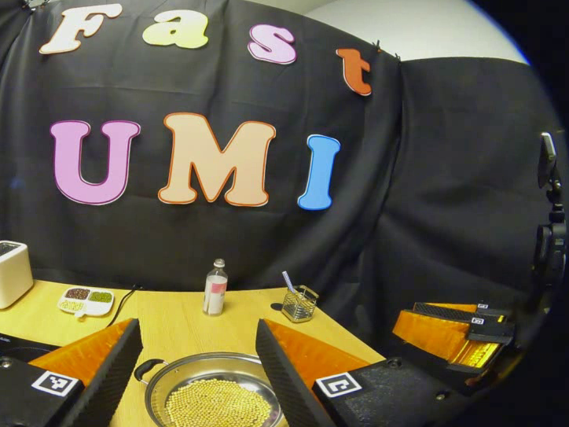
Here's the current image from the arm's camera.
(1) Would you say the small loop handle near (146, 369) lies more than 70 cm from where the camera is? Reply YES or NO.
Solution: NO
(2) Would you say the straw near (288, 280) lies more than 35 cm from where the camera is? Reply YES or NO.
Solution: YES
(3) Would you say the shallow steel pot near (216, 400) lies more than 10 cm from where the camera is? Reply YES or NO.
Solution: YES
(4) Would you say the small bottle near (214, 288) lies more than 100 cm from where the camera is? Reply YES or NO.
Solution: NO
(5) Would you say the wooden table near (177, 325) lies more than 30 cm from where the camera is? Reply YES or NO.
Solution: YES
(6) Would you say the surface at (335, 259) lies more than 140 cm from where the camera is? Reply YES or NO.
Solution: NO
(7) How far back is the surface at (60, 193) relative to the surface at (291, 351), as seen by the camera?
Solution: roughly 41.5 cm
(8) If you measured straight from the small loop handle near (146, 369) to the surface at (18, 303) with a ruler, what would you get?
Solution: roughly 44.5 cm
